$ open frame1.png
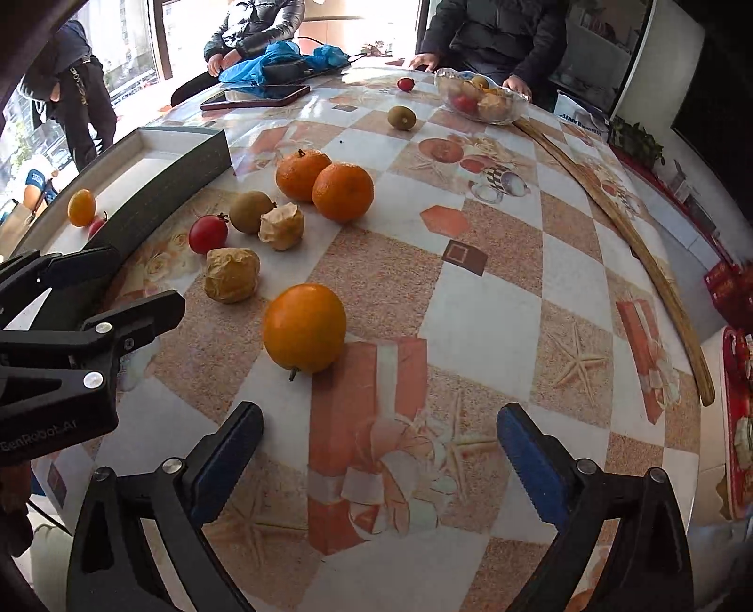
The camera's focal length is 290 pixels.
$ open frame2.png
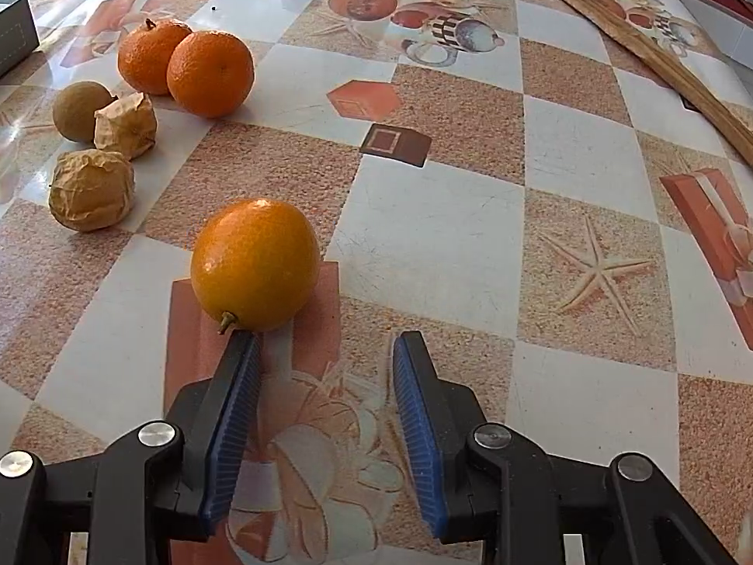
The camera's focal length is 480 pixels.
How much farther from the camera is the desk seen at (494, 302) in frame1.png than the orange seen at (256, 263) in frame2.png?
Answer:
1.5 inches
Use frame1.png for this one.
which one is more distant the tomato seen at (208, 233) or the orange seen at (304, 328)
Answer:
The tomato
